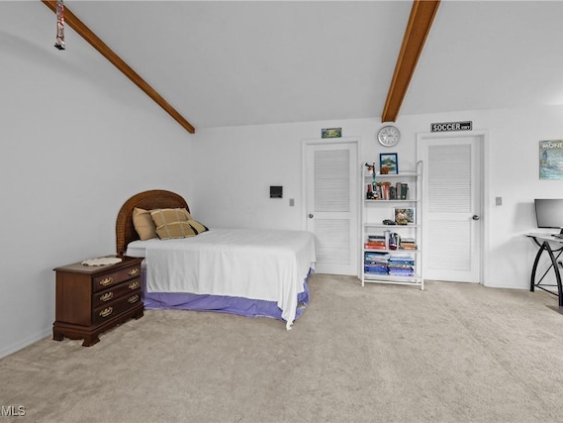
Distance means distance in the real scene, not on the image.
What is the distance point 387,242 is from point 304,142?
1.94 m

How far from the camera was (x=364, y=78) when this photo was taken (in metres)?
3.23

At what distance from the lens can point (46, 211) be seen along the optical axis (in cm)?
229

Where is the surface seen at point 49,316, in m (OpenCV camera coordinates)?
(-2.05, 0.93, 2.31)

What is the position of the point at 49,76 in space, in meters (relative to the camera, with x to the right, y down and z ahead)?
(-2.06, -1.20, 2.32)

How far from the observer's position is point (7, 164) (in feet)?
6.56

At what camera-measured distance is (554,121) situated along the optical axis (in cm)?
350

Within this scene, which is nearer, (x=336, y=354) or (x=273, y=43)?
(x=336, y=354)

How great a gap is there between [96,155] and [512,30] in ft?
13.8

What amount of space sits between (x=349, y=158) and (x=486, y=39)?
1954mm

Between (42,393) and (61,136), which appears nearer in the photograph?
(42,393)

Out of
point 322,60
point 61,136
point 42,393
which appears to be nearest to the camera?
point 42,393

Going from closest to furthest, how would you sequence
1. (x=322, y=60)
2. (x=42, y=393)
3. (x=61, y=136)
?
(x=42, y=393) < (x=61, y=136) < (x=322, y=60)

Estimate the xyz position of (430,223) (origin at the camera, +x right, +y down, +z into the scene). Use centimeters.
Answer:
(215, 17, 393)

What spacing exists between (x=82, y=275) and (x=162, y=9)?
8.16 feet

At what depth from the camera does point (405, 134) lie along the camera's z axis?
390 cm

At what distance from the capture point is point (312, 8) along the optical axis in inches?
95.2

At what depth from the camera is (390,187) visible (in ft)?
12.5

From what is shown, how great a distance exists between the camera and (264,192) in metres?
4.38

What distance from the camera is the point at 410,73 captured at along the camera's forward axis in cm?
293

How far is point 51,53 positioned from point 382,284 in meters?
4.44

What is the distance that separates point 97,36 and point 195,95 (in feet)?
4.00

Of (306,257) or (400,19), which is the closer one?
(400,19)
